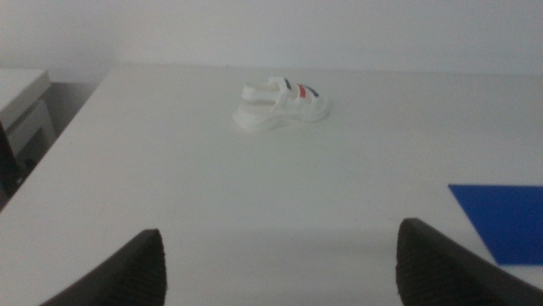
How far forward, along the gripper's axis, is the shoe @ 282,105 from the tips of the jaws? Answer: approx. 0.351 m
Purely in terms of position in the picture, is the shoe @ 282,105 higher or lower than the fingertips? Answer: higher
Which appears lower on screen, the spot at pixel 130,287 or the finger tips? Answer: the spot at pixel 130,287
